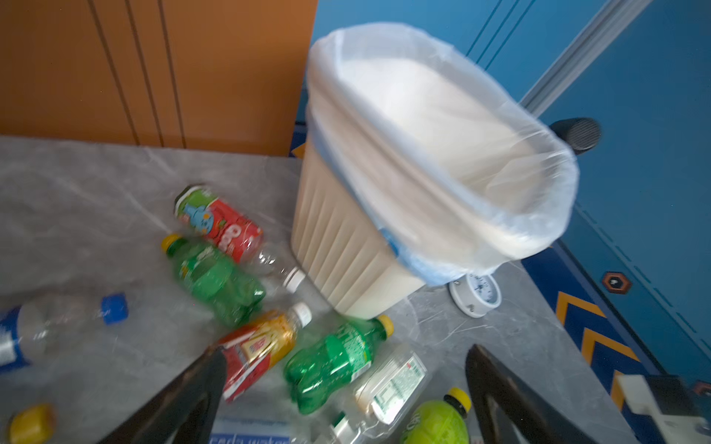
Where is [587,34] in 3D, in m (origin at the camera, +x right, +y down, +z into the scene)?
(0.518, -0.368, 0.534)

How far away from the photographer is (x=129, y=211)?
377 millimetres

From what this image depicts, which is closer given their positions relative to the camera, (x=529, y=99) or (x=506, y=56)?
(x=506, y=56)

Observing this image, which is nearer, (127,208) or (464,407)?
(464,407)

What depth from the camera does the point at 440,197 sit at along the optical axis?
0.166 meters

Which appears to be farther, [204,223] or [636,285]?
[636,285]

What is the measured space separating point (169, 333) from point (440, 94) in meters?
0.464

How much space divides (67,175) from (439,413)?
24.10 inches

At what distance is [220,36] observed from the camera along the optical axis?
1.215ft

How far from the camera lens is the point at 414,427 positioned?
0.302 m

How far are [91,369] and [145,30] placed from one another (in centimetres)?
40.1

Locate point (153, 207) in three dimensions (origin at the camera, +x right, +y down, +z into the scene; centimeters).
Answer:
(-30.4, -1.6, 39.3)

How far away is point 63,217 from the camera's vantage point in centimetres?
34.3

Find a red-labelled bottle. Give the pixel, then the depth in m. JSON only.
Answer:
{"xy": [221, 227], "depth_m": 0.349}

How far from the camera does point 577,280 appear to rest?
22.94 inches

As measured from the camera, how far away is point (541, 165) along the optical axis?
0.269 metres

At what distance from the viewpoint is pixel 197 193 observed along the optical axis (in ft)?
1.185

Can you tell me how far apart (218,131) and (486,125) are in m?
0.460
